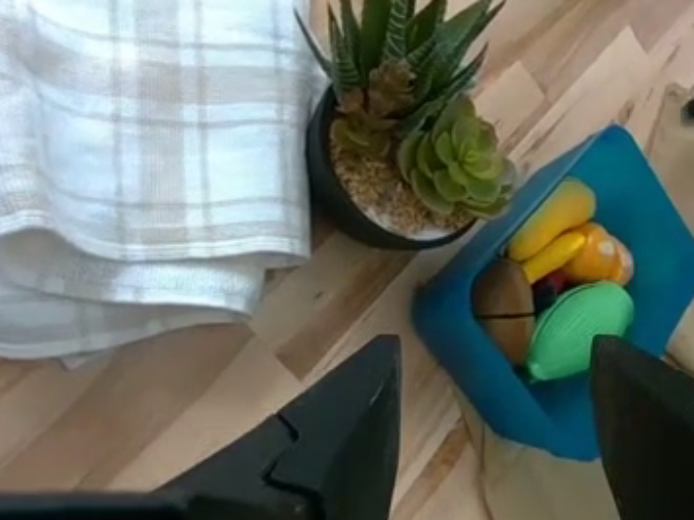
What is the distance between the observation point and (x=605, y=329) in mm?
385

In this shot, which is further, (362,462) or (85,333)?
(85,333)

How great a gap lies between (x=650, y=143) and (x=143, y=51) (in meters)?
0.40

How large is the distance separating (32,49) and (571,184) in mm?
310

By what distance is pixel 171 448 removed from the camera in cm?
30.0

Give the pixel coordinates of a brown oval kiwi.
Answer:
[501, 298]

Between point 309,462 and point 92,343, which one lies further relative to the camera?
point 92,343

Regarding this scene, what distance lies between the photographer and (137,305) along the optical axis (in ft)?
0.94

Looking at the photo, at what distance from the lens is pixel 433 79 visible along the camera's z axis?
283mm

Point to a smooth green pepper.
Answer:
(579, 331)

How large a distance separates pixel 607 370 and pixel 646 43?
53.6 centimetres

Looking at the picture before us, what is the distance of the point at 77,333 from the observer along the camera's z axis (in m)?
0.27

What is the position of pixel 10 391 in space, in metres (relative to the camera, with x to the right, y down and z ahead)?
(-0.133, 0.053, 0.279)

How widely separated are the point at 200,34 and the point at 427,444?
247 millimetres

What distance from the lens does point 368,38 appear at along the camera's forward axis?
0.945 ft

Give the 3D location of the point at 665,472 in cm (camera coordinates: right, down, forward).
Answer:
(3.9, 2.6, 7.2)

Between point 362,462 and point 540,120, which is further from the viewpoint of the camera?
point 540,120

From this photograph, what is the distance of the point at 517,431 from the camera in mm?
351

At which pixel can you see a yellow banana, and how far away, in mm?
[548,227], 394 mm

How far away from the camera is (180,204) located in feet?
0.98
